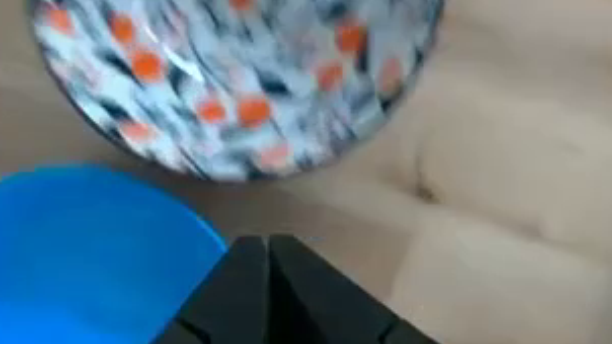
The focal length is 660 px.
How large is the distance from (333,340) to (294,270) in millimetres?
21

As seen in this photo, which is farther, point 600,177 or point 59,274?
point 600,177

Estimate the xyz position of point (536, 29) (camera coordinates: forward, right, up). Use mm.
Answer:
(246, 80, 51)

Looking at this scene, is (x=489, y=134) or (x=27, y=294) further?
(x=489, y=134)

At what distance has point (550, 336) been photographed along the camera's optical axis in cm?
25.3

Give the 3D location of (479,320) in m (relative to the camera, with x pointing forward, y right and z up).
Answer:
(0.252, 0.061, -0.054)

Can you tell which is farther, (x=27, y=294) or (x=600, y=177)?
(x=600, y=177)

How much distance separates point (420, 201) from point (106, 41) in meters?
0.12

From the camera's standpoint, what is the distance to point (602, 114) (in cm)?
24.9

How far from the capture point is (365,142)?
0.25 metres

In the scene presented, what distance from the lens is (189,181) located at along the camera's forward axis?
0.24 meters

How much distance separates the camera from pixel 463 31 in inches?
9.63

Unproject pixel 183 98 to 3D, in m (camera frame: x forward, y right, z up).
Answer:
(0.213, -0.041, 0.024)

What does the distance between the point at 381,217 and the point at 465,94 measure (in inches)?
2.10

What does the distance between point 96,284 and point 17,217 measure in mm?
35

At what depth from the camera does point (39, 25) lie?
0.585 feet

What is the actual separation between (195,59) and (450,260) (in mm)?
117

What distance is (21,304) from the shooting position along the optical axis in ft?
0.70

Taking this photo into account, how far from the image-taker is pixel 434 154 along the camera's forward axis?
24.7 centimetres

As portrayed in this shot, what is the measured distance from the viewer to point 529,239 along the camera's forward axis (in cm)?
25.1

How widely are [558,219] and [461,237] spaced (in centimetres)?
3.4
